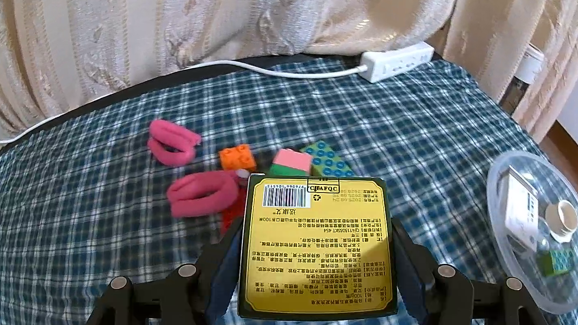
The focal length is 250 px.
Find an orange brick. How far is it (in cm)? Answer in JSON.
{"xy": [237, 157], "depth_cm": 23.7}
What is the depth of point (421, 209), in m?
0.231
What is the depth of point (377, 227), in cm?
10.1
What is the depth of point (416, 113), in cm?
33.6
